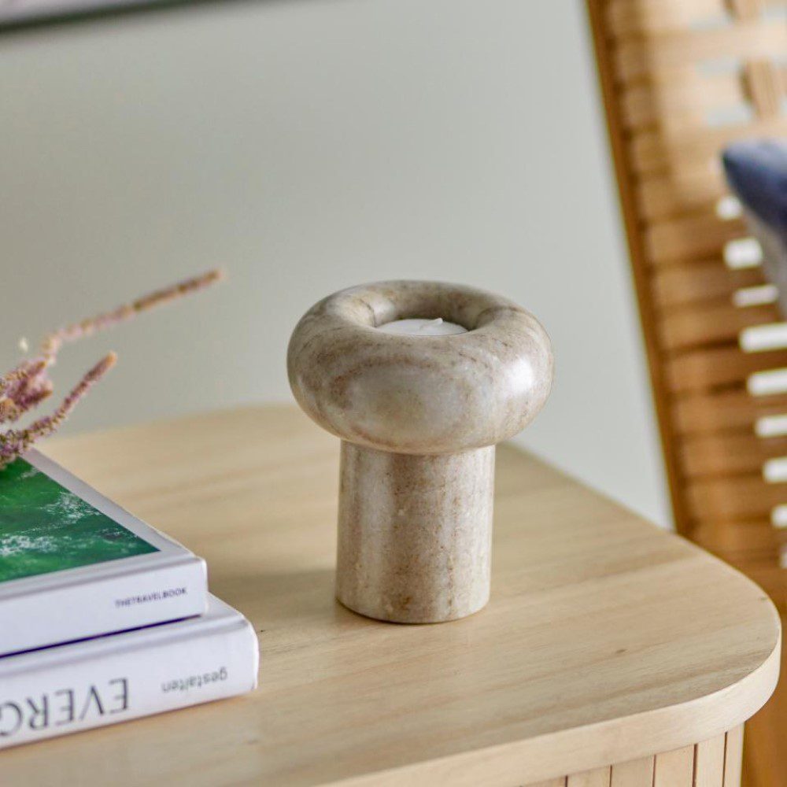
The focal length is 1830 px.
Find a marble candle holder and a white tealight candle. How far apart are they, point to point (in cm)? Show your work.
Marble candle holder: at (417, 437), depth: about 74.0 cm
White tealight candle: at (423, 327), depth: about 78.1 cm
Difference across the image: about 4.6 cm
Depth difference = 78.1 - 74.0 = 4.1 cm
Total distance = sqrt(difference across the image^2 + depth difference^2) = sqrt(4.6^2 + 4.1^2) = 6.2 cm
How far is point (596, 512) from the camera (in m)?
0.93
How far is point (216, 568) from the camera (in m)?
0.86
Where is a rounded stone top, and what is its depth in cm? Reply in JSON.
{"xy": [419, 368], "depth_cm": 73.4}
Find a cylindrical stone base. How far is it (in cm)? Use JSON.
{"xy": [415, 533], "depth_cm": 77.9}
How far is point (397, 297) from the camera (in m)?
0.81
